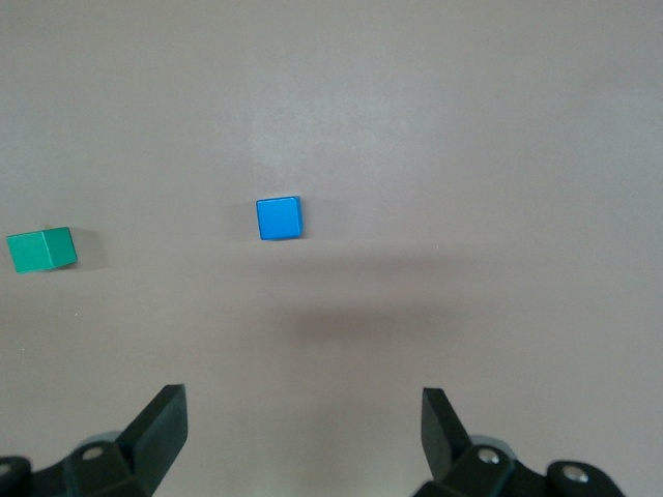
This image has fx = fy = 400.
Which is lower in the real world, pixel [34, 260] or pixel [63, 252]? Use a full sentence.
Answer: The one that's lower is pixel [63, 252].
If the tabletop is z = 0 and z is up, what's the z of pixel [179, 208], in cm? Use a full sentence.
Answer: Relative to the tabletop, the height of pixel [179, 208] is 0 cm.
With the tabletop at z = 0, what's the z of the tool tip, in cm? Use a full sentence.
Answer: To bring its tips level with the tabletop, the hand must descend 39 cm.
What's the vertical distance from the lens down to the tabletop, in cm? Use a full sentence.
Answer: The camera is 54 cm above the tabletop.
